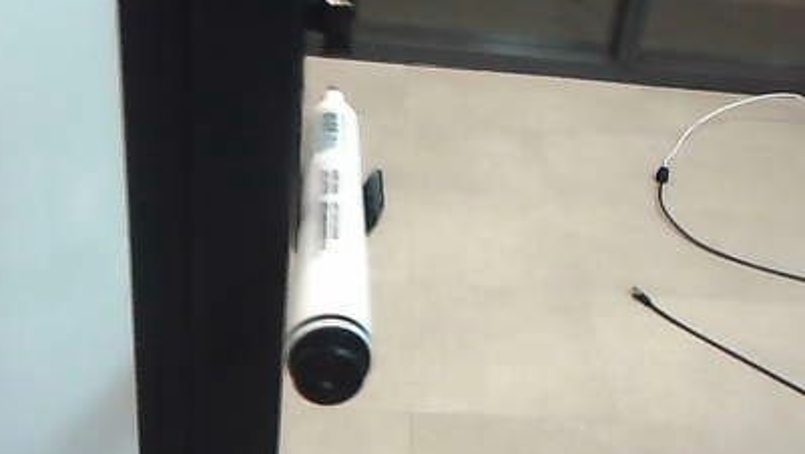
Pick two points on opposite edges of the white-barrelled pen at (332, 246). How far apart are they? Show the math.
Real span ~ 1.5 cm
Edge pixels: (296, 243), (368, 249)
Span in the image = sqrt((368 - 296)**2 + (249 - 243)**2) = 72 px
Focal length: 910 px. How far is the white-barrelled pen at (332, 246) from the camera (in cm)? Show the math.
Distance = focal length * real span / span in the image = 910 * 1.5 / 72 = 19.0 cm
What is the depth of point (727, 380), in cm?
148.6
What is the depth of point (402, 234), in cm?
170.8
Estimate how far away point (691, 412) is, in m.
1.406
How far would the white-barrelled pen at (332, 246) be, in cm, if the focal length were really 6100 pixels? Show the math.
Distance = focal length * real span / span in the image = 6100 * 1.5 / 72 = 127.1 cm
